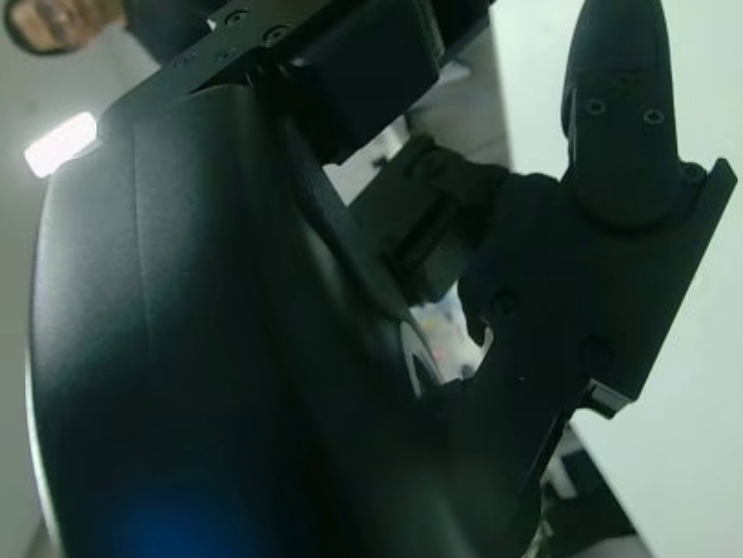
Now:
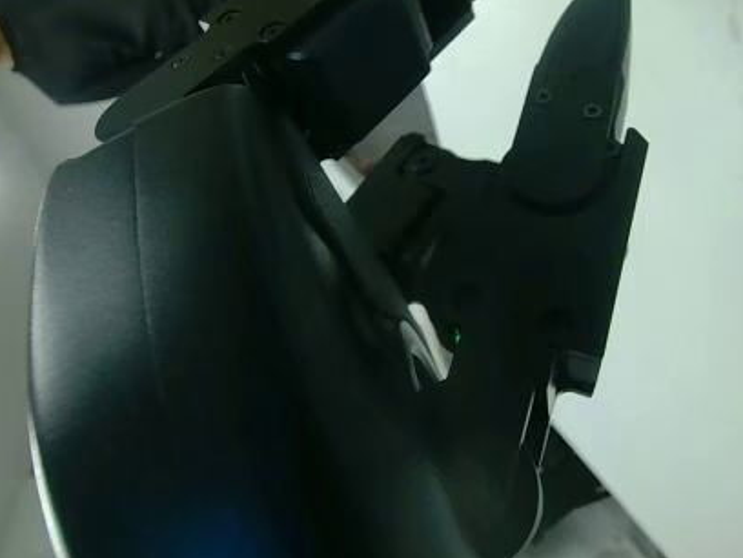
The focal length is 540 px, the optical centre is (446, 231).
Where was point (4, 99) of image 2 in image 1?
[117, 56]
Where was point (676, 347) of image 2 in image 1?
[737, 397]
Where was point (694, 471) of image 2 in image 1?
[738, 534]
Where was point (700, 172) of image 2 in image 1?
out of view
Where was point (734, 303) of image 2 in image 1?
out of view
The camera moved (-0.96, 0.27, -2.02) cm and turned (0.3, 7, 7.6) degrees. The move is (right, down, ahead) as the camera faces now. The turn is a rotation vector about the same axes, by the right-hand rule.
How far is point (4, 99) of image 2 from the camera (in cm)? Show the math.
Match in image 1: (117, 56)
Lens distortion: small
With the camera's turn undone = (117, 56) rotated by (-0.3, -7, -7.6) degrees = (-3, 97)
Shift in x = -3 - 4 = -7 px, too small to triangulate
Depth ~ 285.7 cm
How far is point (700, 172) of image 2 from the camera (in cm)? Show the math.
Match in image 1: out of view, so can't triangulate
Depth ~ 28.6 cm
